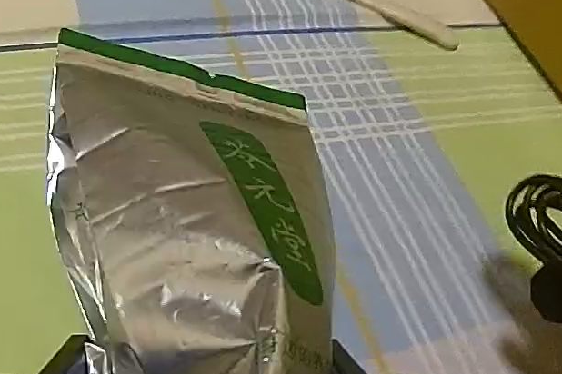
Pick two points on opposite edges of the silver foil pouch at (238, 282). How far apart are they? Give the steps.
True size ≈ 5.5 cm
Edges: (73, 284), (332, 281)
Size in pixels = √((332 - 73)² + (284 - 281)²) = 259 px
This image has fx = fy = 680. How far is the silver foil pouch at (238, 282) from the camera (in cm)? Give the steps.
Distance from the camera = focal length · true size / size in pixels = 680 · 5.5 / 259 = 14.4 cm
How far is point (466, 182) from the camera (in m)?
0.283
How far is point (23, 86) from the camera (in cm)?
28.1
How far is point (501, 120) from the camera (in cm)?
31.8
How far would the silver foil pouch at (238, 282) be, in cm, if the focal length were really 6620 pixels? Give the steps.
Distance from the camera = focal length · true size / size in pixels = 6620 · 5.5 / 259 = 140.6 cm
